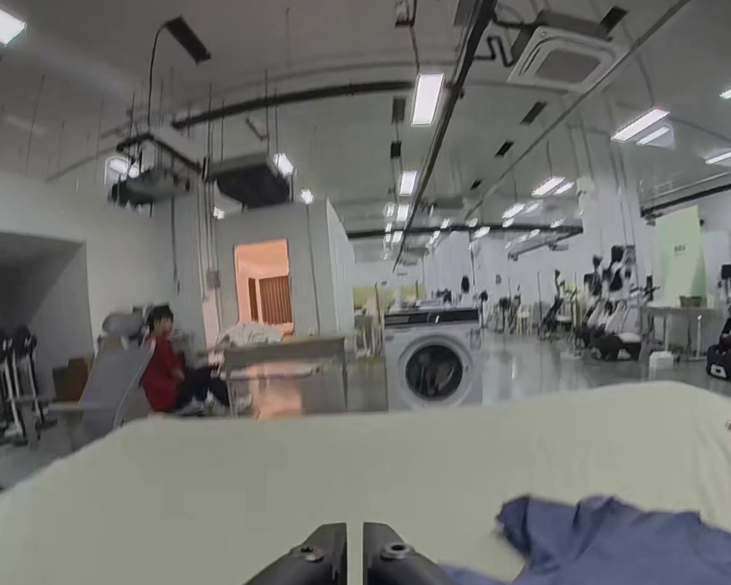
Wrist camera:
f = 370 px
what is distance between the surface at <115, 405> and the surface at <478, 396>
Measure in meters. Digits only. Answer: 1.96
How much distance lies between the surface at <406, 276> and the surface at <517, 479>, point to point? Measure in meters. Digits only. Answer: 7.89
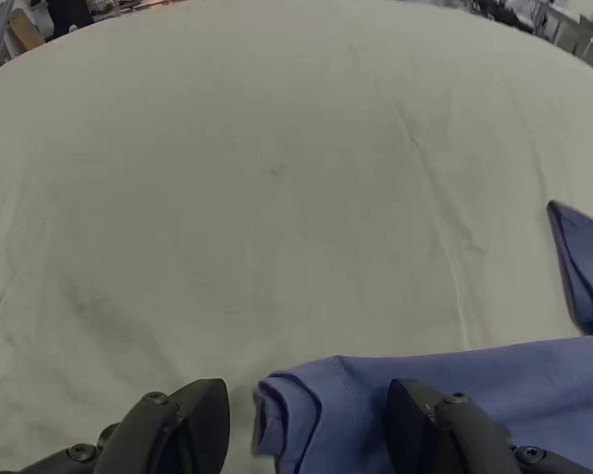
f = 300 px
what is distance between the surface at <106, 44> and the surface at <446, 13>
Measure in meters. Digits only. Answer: 0.67
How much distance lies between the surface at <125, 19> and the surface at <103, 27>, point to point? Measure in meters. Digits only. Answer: 0.05
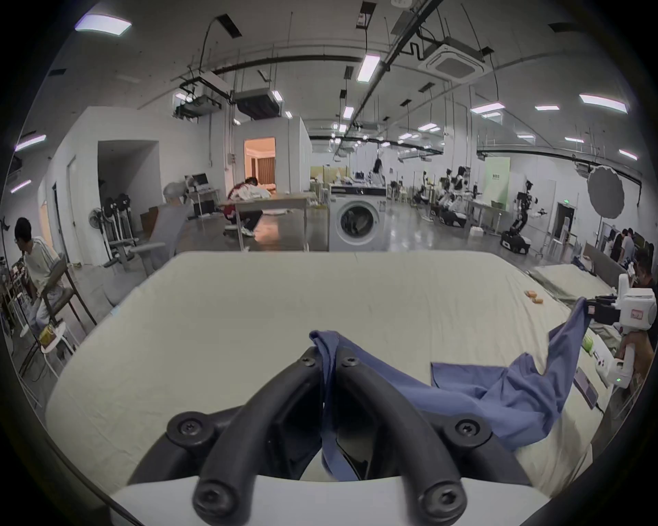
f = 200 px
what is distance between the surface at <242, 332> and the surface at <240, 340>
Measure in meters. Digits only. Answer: 0.03
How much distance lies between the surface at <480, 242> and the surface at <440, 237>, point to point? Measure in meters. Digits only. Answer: 0.96
